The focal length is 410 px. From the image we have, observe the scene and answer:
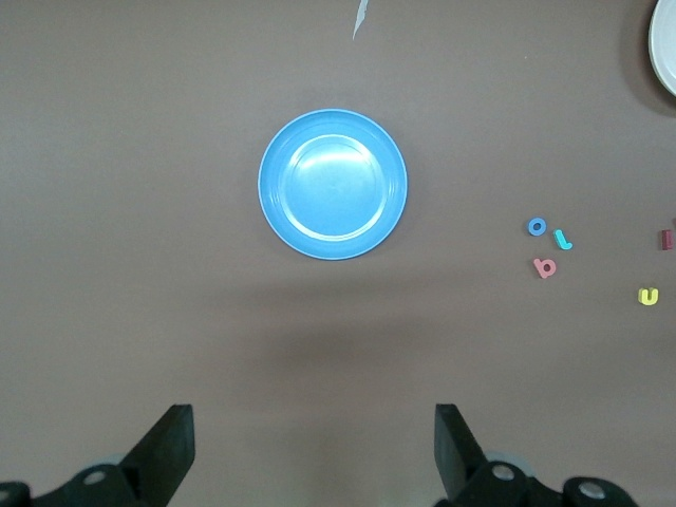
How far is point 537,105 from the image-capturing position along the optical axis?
54.7 centimetres

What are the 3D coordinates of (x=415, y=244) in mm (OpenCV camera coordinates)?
(105, -19, 578)

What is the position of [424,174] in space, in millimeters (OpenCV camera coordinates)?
(114, -115, 563)

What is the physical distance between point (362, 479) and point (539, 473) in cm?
27.6

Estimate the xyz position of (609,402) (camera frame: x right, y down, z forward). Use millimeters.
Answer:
(408, 220, 615)

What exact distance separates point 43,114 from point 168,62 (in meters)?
0.19

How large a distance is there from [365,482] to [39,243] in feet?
1.98

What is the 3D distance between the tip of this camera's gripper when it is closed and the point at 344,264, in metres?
0.42

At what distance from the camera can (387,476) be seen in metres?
0.64

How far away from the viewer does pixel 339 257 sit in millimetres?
560

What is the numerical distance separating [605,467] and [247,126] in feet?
2.44

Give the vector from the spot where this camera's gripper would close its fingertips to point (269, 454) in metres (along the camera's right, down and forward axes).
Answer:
(-0.100, 0.243, 0.468)

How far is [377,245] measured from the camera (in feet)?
1.88

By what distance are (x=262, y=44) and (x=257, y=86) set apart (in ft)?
0.17

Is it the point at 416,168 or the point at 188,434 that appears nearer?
the point at 188,434

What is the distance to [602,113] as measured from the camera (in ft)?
1.80

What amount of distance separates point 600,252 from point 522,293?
0.12 meters

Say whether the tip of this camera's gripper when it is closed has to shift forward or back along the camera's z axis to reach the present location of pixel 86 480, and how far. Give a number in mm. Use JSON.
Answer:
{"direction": "back", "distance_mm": 63}

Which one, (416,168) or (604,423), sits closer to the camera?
(416,168)

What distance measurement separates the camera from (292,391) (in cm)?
61.5

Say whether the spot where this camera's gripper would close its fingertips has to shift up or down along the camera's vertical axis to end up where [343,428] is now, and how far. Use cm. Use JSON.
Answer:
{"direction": "down", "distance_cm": 19.8}

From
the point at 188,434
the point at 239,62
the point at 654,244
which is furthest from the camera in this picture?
the point at 654,244

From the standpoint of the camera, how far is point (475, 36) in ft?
1.75

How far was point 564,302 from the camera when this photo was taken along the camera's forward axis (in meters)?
0.59

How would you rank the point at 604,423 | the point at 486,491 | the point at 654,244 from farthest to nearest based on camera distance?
the point at 604,423
the point at 654,244
the point at 486,491

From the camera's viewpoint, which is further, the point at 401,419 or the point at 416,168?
the point at 401,419

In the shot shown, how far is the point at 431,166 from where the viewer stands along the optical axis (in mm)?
561
